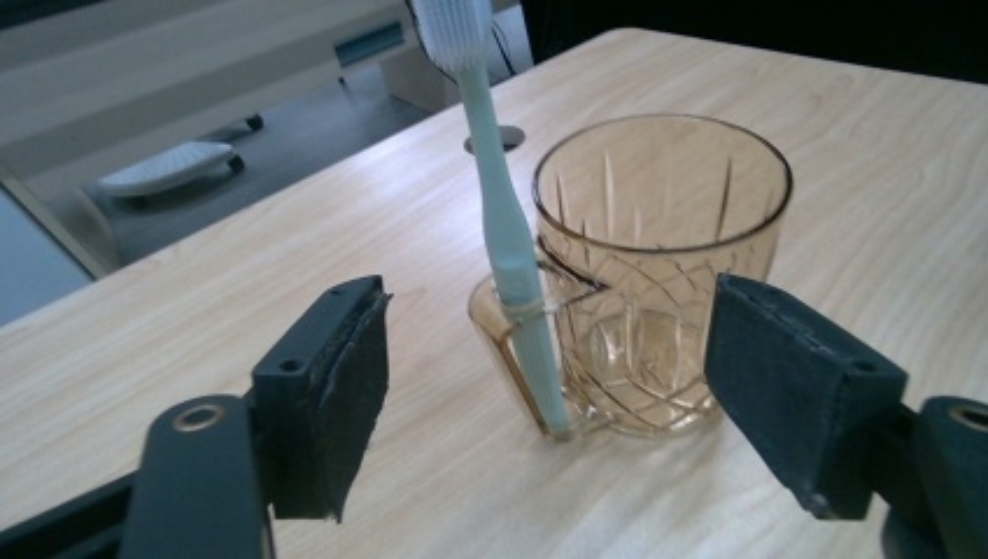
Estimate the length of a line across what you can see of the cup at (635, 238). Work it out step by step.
True span ≈ 13.1 cm
Edges: (565, 436), (680, 114)
Span in pixels = √((680 - 565)² + (436 - 114)²) = 342 px
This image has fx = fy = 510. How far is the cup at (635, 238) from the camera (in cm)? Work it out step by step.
Depth = focal length × true span / span in pixels = 510 × 13.1 / 342 = 19.5 cm
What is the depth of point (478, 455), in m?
0.208
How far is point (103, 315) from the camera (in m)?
0.327
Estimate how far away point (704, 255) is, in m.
0.136
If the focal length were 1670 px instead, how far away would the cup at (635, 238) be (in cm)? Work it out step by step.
Depth = focal length × true span / span in pixels = 1670 × 13.1 / 342 = 64.0 cm
